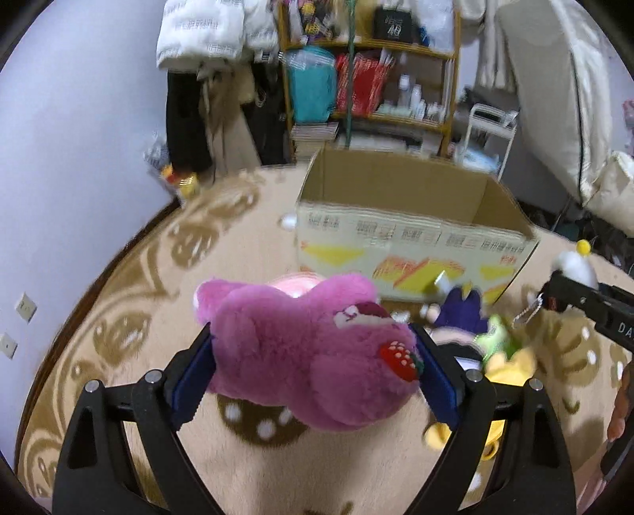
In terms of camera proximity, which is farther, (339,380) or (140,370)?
(140,370)

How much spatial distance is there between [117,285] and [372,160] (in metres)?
0.43

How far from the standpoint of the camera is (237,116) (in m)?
0.86

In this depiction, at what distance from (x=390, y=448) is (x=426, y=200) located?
0.30 meters

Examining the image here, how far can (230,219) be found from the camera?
384 mm

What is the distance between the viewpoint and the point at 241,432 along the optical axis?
170 millimetres

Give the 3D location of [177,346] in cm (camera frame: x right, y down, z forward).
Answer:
(-14.9, 9.6, 22.6)

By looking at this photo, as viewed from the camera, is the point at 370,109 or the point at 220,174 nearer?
the point at 370,109

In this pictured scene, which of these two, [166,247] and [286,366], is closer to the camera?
[286,366]

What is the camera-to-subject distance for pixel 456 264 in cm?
20.3

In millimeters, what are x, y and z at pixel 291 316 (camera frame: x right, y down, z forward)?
(-8, 23, 93)

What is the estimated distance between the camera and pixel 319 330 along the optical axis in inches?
3.53

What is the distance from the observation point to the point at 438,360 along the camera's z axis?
0.246 ft

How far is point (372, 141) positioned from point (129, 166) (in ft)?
3.54

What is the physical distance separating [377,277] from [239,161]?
3.227 ft

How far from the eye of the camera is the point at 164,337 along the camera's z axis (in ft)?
0.77

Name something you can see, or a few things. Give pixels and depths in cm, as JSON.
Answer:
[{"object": "open brown cardboard box", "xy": [412, 237], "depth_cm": 19.0}, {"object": "beige patterned rug", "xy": [118, 324], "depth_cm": 24.9}]

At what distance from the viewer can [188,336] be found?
23.4 centimetres
